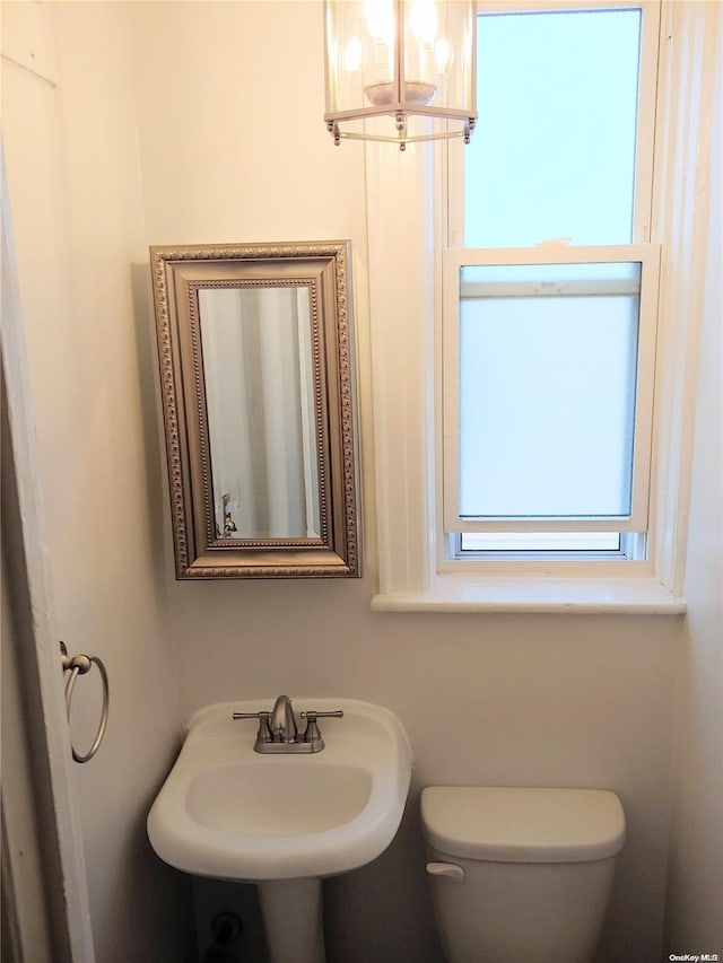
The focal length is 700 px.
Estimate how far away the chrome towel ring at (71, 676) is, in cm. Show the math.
Endpoints: (63, 642), (75, 763)
Physical size ≈ 16.3 cm
Size in the image = √((75 - 63)² + (763 - 642)²) = 122 px
Distance from the camera = focal length × physical size / size in the image = 700 × 16.3 / 122 = 93.5 cm
